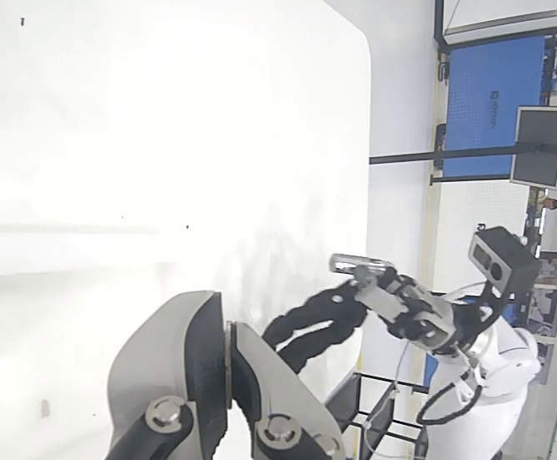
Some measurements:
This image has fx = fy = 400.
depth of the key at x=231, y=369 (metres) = 0.12
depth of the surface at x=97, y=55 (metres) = 0.28
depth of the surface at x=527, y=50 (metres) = 4.25
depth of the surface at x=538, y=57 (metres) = 4.21
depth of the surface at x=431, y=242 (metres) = 4.66
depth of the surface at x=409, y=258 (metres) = 4.31
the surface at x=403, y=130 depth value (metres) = 3.73
